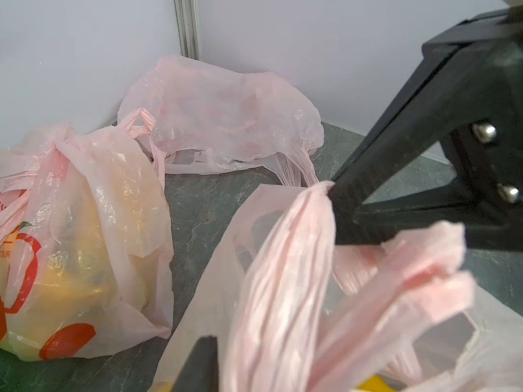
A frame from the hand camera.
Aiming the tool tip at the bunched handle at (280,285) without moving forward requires 0.01m right and 0.03m up.
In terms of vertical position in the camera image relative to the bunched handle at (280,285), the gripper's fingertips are further down.
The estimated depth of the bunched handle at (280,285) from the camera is 0.08m.
